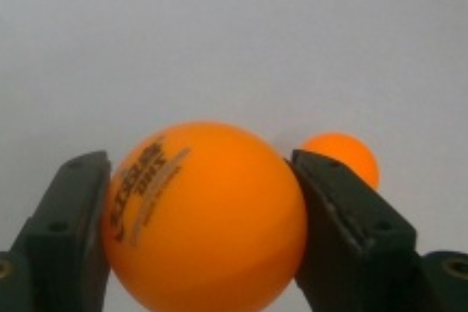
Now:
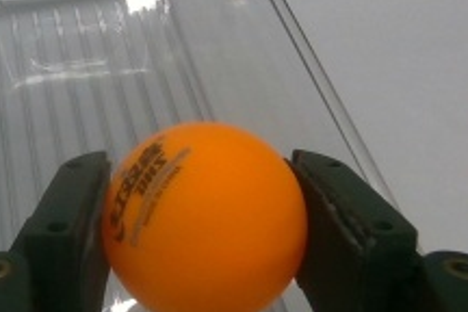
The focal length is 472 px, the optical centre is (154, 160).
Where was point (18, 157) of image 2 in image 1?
out of view
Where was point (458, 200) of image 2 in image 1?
hidden
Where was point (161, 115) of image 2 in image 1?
out of view
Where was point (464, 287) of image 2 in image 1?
on the gripper
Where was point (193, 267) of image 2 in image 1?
moved
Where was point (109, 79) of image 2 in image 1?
out of view
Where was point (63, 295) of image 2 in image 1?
on the gripper
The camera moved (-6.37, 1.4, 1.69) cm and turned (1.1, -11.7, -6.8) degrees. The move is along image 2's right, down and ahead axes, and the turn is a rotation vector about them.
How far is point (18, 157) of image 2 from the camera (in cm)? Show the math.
Same point in image 1: out of view, so can't triangulate
Depth by eye ≈ 18.7 cm
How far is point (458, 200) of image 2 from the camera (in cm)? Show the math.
Same point in image 1: hidden, so can't triangulate
Depth by eye ≈ 19.1 cm
